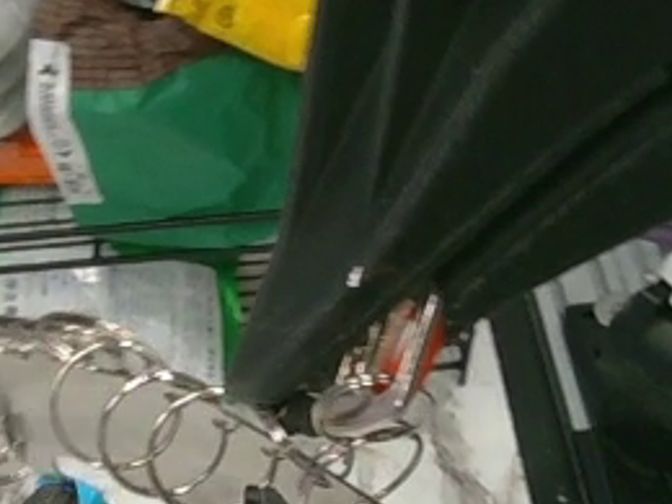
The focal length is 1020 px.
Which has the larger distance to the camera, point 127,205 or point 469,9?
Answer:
point 127,205
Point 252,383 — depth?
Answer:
16.4 cm
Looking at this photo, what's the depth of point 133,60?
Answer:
46.1 cm
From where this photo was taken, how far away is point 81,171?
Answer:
50.2 cm
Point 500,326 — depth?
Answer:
69.4 cm
